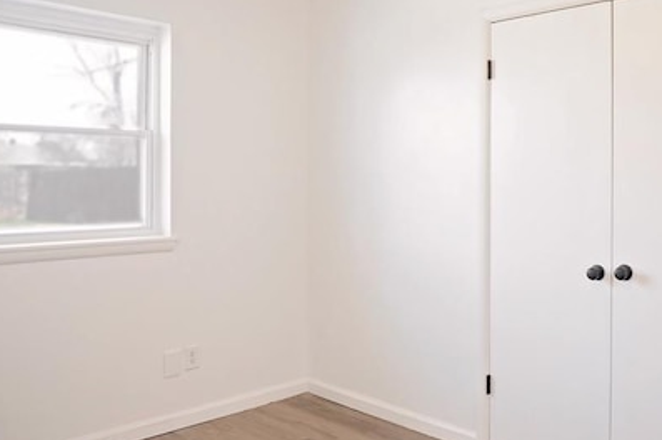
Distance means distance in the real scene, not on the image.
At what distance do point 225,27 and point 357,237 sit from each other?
4.68 feet

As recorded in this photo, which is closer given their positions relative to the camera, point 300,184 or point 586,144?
point 586,144

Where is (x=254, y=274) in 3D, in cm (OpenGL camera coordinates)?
(-44, -32, -385)

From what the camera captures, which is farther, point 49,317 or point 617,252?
point 49,317

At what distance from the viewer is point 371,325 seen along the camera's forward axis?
12.1 ft

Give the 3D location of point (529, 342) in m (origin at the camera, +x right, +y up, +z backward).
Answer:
(0.93, -0.57, -2.91)

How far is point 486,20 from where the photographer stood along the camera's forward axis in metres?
2.97

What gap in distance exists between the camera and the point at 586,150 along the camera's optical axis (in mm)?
2625

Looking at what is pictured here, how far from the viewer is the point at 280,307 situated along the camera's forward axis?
399cm

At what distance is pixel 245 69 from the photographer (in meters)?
3.73

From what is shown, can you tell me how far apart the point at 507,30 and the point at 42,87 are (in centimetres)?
227

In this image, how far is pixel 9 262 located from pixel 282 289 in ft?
4.96

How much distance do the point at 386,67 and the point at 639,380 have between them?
206 centimetres

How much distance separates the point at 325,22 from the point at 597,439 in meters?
2.75

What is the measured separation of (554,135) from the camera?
2.74 metres

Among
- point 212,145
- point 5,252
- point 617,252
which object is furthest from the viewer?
point 212,145

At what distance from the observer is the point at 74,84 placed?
331 cm

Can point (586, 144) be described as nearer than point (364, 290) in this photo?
Yes

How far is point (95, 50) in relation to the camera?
3368 mm

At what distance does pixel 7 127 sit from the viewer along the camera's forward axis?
122 inches

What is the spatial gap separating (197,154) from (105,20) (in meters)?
0.82

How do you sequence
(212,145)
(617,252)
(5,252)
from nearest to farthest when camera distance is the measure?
(617,252)
(5,252)
(212,145)

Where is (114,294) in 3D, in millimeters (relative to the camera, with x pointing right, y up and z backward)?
(-1068, -363, -3332)
